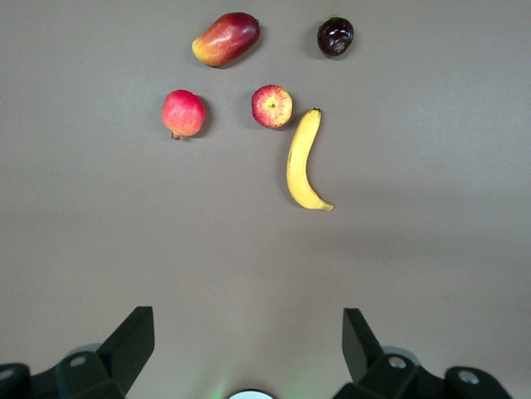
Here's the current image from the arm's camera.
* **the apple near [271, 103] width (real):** 7 cm
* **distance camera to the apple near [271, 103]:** 54 cm
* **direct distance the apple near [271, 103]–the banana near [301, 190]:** 17 cm
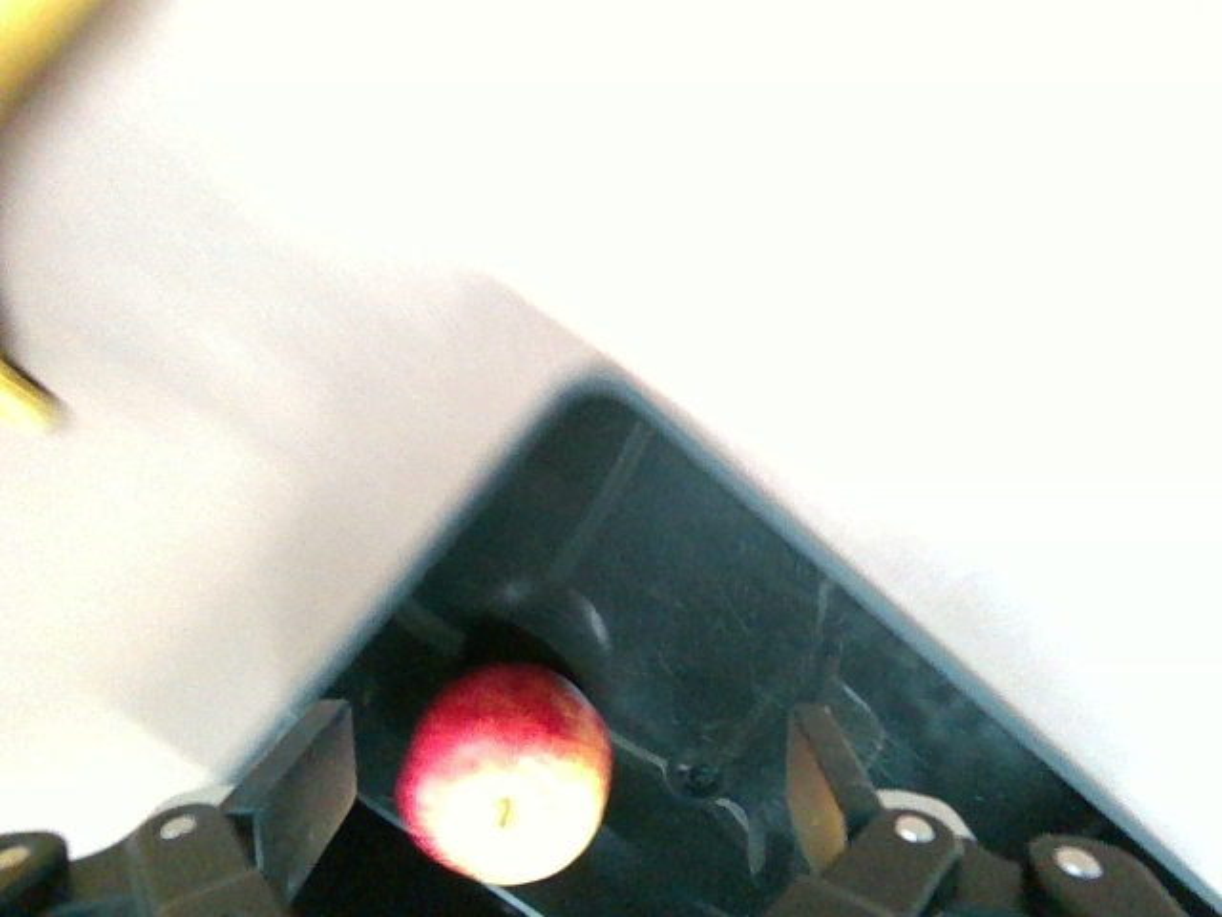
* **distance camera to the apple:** 25 cm
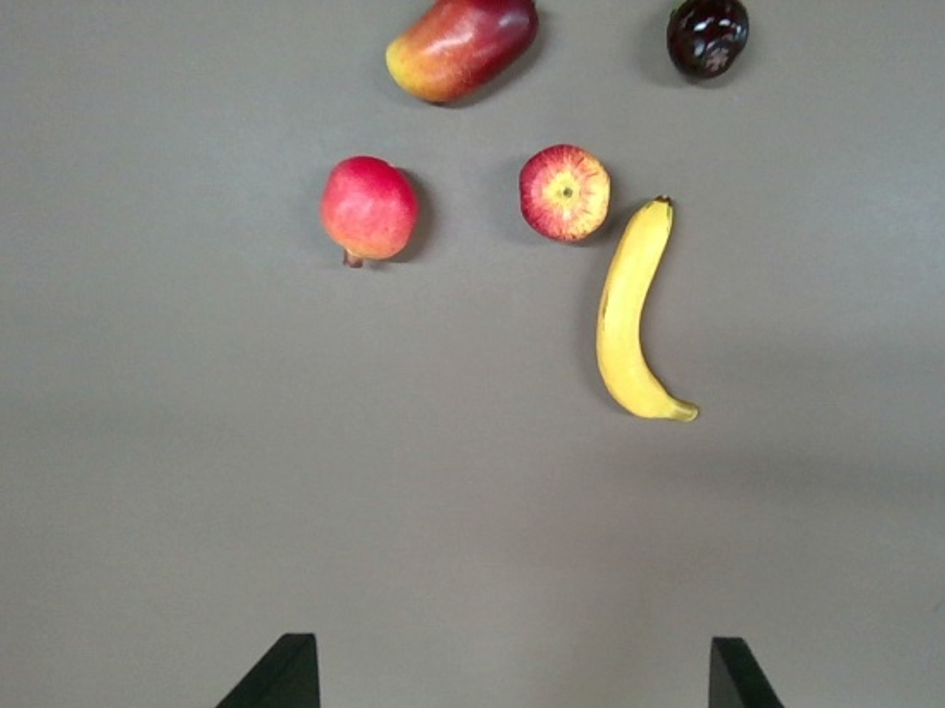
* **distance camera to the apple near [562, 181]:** 50 cm
